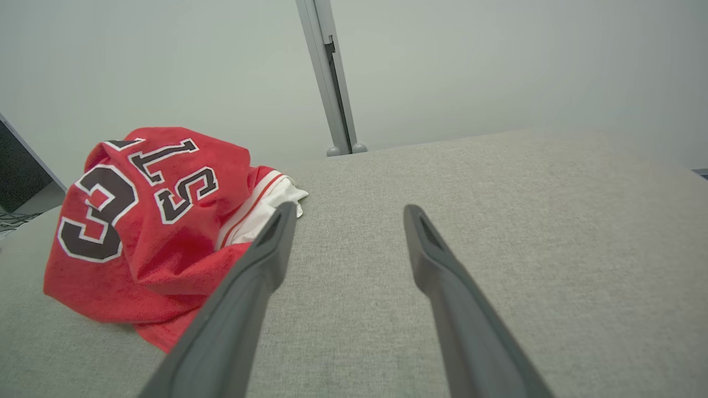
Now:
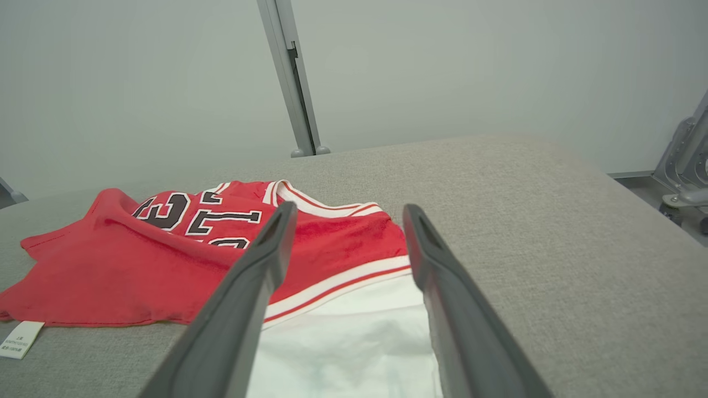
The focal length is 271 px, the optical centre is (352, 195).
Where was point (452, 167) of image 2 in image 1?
[513, 166]
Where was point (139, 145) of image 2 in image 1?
hidden
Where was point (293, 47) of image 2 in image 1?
[330, 42]
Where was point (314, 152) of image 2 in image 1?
[350, 150]
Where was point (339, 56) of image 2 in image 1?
[378, 48]
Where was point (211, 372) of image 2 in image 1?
on the gripper
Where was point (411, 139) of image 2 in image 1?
[453, 135]
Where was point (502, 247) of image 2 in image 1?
[588, 260]
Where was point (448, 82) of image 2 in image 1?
[496, 72]
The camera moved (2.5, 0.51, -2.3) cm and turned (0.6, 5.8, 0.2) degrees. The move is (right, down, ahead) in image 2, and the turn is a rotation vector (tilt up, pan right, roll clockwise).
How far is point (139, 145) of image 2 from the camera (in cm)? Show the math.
Same point in image 1: hidden, so can't triangulate
Depth by eye ≈ 73.9 cm
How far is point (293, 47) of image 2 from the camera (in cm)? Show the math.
Same point in image 1: (330, 42)
Lens distortion: small
Without the rotation = (330, 42) rotated by (-0.6, -5.8, -0.2) degrees = (302, 44)
Disparity in x = 302 - 293 = 9 px, too small to triangulate
Depth by eye ≈ 60.3 cm
